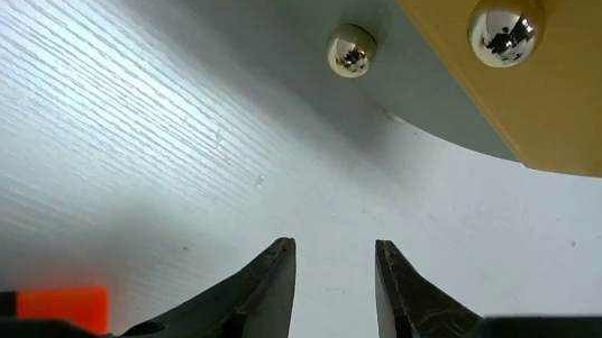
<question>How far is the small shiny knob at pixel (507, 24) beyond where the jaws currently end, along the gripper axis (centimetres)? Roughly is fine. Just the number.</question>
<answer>4</answer>
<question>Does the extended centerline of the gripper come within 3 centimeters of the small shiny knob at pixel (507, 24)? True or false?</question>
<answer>false</answer>
